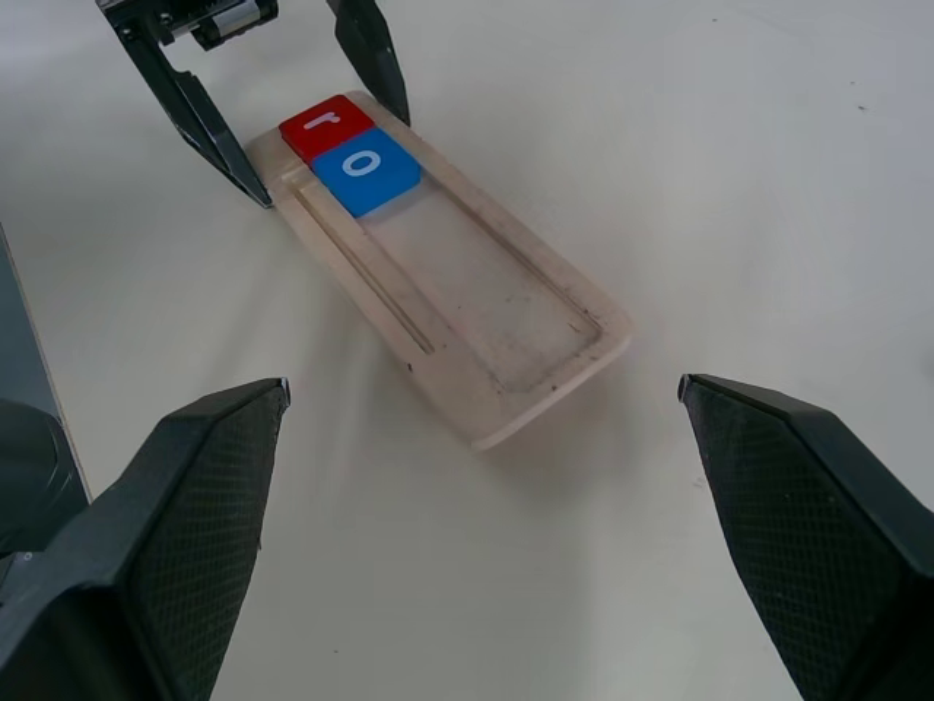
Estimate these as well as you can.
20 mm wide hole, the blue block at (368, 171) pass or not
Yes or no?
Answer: No.
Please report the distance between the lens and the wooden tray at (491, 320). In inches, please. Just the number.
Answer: 7.6
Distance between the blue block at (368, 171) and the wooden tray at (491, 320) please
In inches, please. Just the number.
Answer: 3.4
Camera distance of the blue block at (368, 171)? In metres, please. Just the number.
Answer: 0.231
